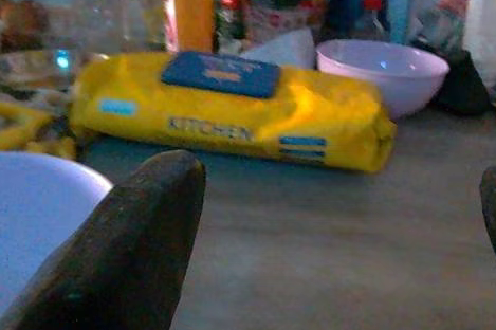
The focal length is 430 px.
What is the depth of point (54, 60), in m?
0.467
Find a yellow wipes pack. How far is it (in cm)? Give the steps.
Location: (234, 110)
Edges: (72, 85), (397, 126)
Size in the image = sqrt((397 - 72)**2 + (126 - 85)**2) = 328 px
Real size ~ 24.4 cm
Distance = focal length * real size / size in the image = 430 * 24.4 / 328 = 32.0 cm
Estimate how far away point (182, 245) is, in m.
0.085
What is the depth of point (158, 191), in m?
0.075
